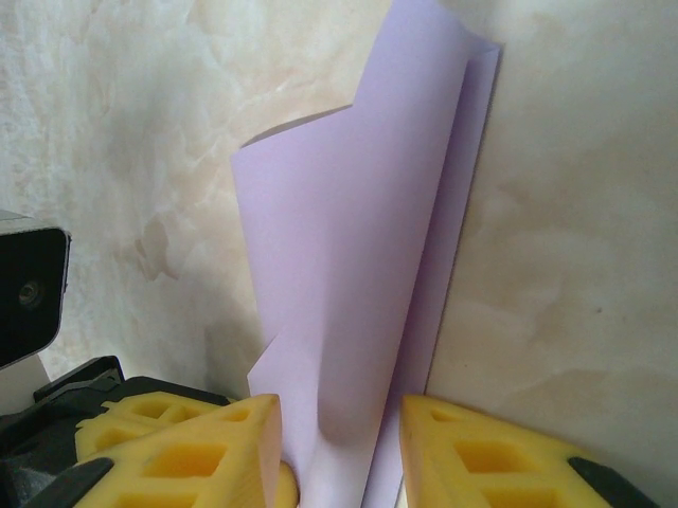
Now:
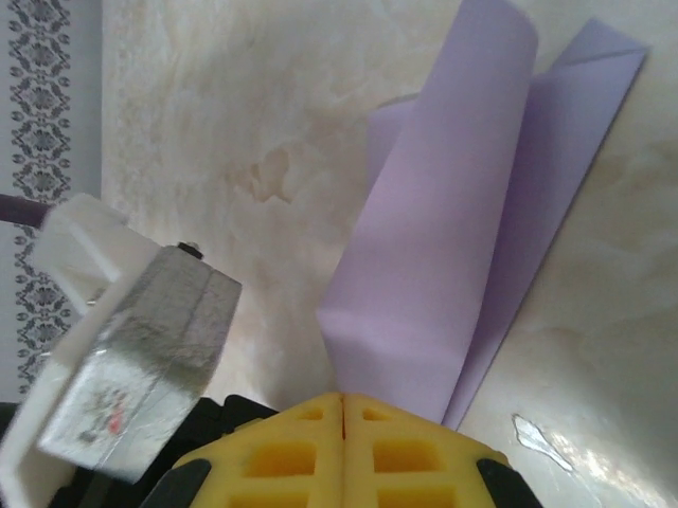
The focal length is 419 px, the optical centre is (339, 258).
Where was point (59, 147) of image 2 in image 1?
out of view
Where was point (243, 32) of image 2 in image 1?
[97, 97]
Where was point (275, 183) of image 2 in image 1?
[160, 259]
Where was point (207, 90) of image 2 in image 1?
[79, 163]
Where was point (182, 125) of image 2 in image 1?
[67, 202]
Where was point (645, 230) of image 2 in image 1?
[519, 286]
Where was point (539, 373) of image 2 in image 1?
hidden
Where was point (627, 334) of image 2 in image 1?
[529, 409]
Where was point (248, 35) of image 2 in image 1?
[102, 100]
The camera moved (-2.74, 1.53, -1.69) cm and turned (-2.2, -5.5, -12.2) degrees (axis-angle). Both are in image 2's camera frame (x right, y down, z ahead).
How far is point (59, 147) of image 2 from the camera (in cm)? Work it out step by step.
Match in image 1: out of view, so can't triangulate
Estimated depth: about 61.5 cm
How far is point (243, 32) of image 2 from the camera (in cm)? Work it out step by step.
Match in image 1: (97, 97)
Lens distortion: small
Corrected for the turn = (97, 97) rotated by (2.2, 5.5, 12.2) degrees = (183, 44)
Parallax in x = 183 - 243 = -60 px
Pixels from centre = 183 - 339 = -156 px
Depth = (focal length * move right - pixels from centre * move ahead) / parallax = (419 * (-2.74) - (-156) * (-1.69)) / (-60) = (-1148.06 - 263.64) / (-60) = -1411.7 / (-60) = 23.5 cm
